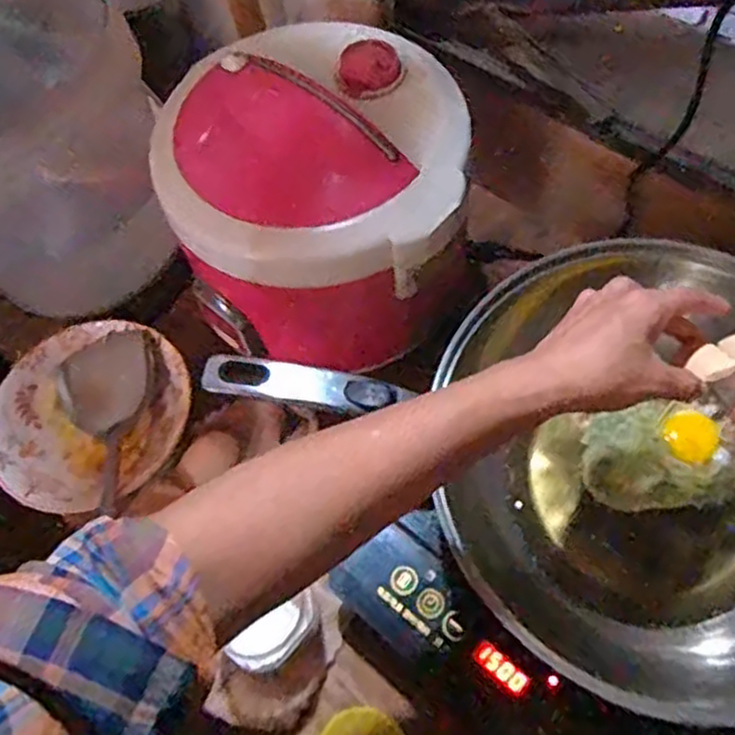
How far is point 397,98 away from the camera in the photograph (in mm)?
576

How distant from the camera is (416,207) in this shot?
528mm

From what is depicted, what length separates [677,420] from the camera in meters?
0.61

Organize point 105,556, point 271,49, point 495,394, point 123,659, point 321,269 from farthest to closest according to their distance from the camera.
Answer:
point 271,49
point 321,269
point 495,394
point 105,556
point 123,659

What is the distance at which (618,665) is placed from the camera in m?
0.53

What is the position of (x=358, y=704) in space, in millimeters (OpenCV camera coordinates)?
(-6, 251, 587)

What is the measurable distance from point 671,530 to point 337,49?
0.47 meters

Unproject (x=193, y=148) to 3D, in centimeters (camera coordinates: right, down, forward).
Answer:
(-14.3, -18.2, 59.1)

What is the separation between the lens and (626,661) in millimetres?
532

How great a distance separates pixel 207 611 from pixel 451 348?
291mm

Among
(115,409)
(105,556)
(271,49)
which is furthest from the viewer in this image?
(115,409)

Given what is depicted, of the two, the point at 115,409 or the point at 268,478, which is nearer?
the point at 268,478

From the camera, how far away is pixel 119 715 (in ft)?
0.89

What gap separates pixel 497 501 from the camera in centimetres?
57.8

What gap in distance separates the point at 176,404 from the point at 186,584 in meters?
0.39

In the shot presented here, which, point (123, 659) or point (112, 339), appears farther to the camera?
point (112, 339)

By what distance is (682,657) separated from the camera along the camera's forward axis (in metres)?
0.53

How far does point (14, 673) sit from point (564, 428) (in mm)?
441

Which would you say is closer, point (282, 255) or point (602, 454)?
point (282, 255)

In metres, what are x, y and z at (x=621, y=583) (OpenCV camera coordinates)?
(0.189, 0.158, 0.557)

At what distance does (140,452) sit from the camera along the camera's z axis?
68.6 cm

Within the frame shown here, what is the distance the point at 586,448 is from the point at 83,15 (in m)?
0.58

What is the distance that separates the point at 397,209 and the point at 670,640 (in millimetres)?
363
